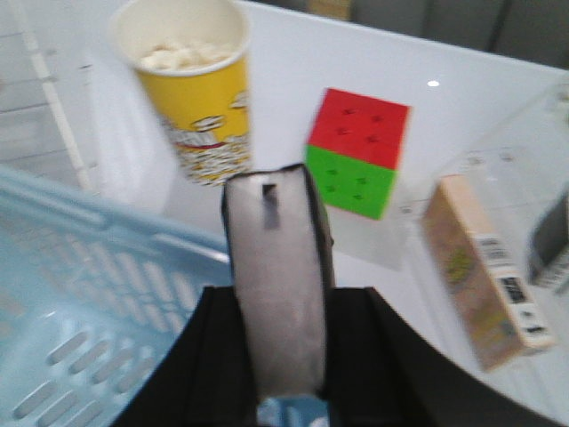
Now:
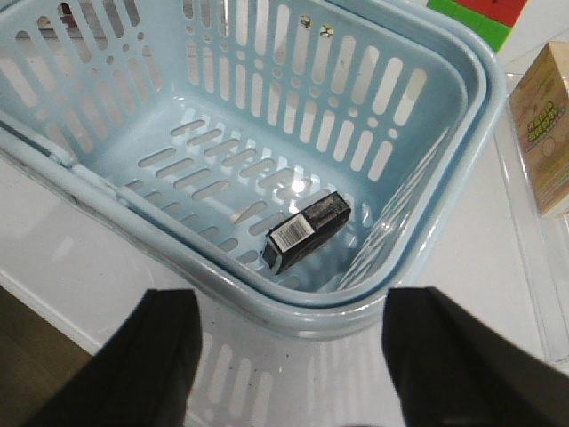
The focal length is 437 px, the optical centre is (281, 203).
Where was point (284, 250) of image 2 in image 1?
out of view
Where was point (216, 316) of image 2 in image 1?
out of view
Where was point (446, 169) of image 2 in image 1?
out of view
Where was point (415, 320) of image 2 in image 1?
on the gripper
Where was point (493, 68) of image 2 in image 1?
hidden
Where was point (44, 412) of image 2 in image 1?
on the gripper
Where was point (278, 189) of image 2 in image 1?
hidden
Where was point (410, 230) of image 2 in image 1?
out of view
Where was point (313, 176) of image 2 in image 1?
hidden
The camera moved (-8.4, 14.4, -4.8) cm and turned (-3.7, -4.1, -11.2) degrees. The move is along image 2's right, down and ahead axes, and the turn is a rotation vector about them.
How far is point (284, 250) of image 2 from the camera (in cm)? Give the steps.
Same point in image 1: out of view, so can't triangulate
Depth ≈ 33.3 cm
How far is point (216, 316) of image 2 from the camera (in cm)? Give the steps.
Same point in image 1: out of view, so can't triangulate
Depth ≈ 36.6 cm
